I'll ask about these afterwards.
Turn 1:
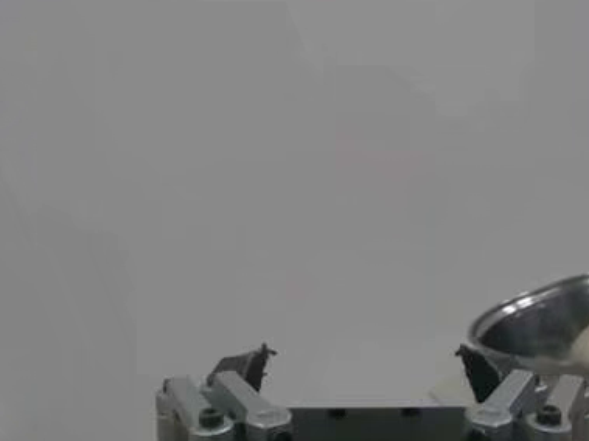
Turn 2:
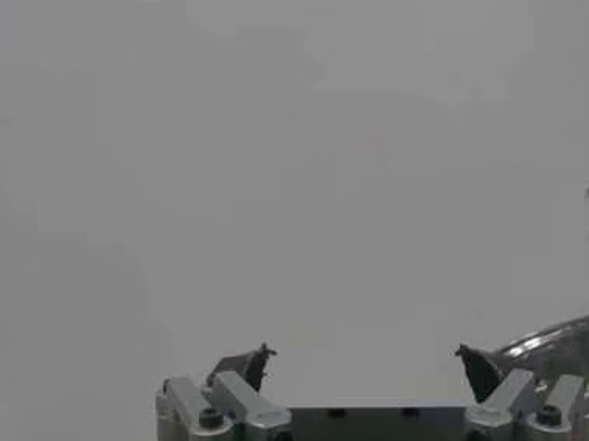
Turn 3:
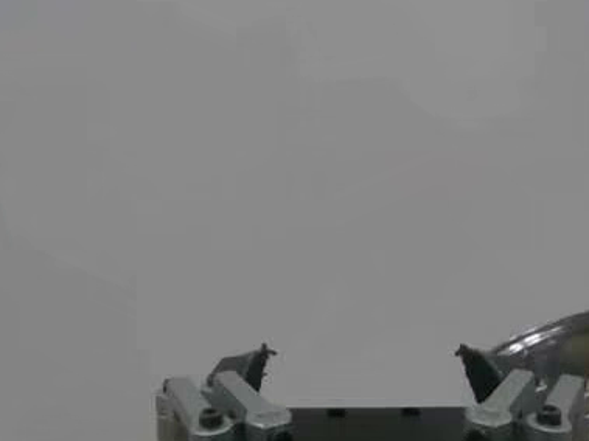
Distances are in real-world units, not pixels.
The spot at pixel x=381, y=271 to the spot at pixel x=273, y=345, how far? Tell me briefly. 17.4 cm
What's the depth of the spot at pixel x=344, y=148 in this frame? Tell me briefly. Roughly 67.7 cm.
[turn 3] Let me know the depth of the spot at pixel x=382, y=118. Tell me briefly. 67.6 cm, roughly.
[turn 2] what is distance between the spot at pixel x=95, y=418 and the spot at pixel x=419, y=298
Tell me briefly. approx 46.2 cm
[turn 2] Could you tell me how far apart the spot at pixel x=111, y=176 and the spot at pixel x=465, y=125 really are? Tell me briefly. About 47.5 cm.
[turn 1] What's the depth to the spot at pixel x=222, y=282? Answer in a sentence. The camera is 69.9 cm from the spot at pixel x=222, y=282.
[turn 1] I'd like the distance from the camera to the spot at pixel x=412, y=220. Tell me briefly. Roughly 69.0 cm.
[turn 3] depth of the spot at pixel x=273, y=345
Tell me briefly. Depth: 67.4 cm.
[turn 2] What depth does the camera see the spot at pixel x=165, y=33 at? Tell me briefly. 69.1 cm, roughly.
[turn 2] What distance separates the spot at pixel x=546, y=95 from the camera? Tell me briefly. 67.3 cm or so.
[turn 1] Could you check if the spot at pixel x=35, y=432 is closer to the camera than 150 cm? yep
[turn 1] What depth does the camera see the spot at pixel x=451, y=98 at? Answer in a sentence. I'd estimate 68.6 cm.
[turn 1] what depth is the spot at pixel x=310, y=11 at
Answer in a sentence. It's about 68.8 cm away.
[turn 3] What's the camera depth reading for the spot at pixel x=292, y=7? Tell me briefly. Approximately 68.3 cm.
